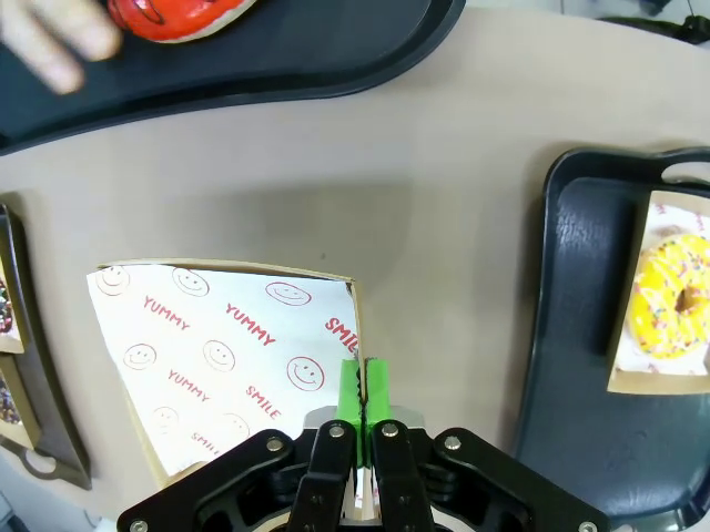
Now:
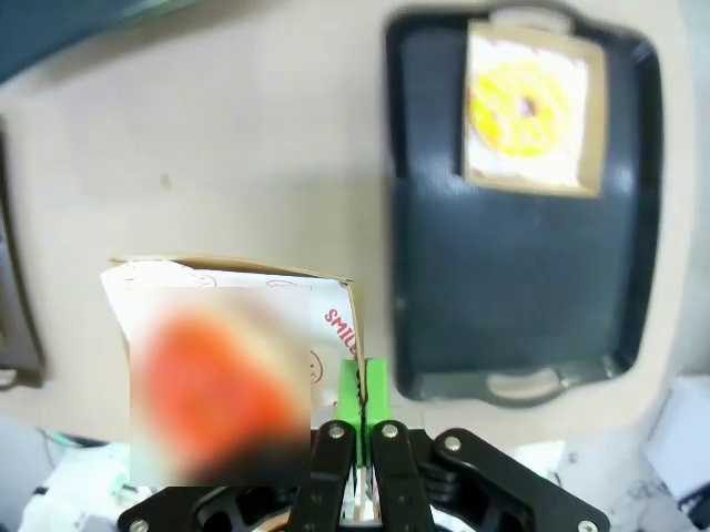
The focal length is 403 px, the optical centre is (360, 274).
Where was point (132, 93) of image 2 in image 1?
[188, 209]
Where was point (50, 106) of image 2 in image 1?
[80, 199]
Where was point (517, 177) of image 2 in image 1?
[654, 373]
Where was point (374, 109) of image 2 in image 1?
[514, 282]
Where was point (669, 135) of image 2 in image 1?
out of view
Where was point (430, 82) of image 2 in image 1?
[585, 253]
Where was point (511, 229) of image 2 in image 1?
[630, 414]
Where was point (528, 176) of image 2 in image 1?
[664, 371]
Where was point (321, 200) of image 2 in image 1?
[432, 381]
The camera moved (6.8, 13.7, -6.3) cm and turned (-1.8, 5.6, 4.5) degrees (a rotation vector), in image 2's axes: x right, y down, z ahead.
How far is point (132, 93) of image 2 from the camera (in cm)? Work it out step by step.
Match in image 1: (188, 209)
Lens distortion: too large to triangulate
Estimated depth ≈ 33.5 cm
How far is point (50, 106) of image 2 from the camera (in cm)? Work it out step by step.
Match in image 1: (80, 199)
Lens distortion: too large to triangulate
Estimated depth ≈ 33.7 cm
